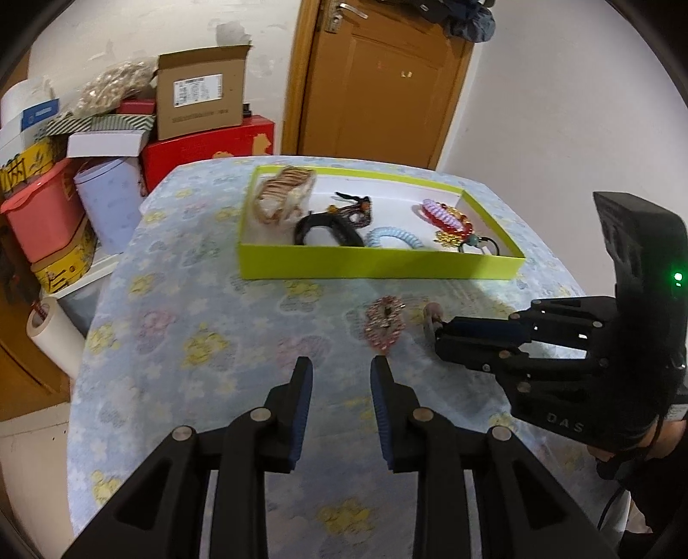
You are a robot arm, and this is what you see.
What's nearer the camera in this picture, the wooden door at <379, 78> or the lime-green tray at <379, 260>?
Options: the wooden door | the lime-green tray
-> the lime-green tray
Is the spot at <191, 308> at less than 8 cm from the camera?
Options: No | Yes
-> No
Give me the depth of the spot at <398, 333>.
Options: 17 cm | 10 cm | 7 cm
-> 17 cm
